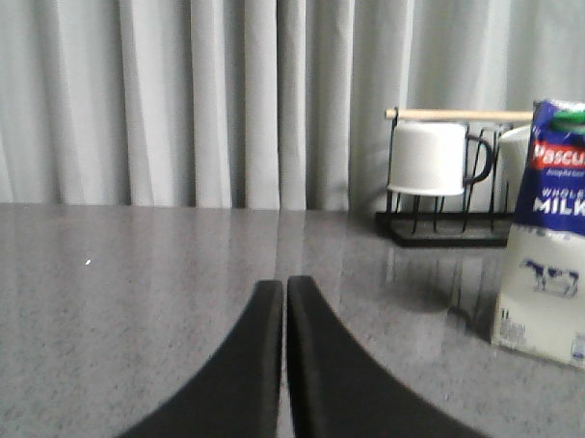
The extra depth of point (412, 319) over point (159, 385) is 4.2 inches.
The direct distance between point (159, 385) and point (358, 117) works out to 22.8 inches.
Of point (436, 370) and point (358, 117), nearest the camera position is point (436, 370).
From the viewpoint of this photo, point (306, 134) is 31.2 inches away.
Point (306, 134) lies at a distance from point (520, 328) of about 19.4 inches.
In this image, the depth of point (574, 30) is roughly 29.1 inches.
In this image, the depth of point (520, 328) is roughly 15.3 inches.
